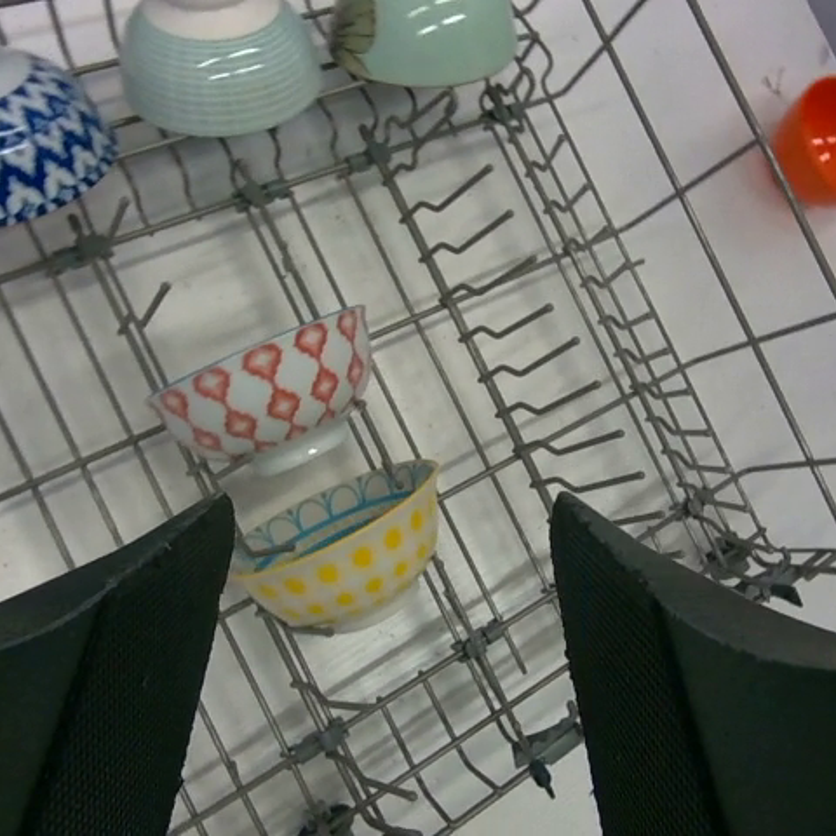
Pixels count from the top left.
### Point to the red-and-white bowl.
x=269, y=387

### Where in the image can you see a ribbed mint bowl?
x=216, y=67

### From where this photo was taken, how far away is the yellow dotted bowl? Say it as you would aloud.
twenty-nine centimetres

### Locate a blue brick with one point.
not found

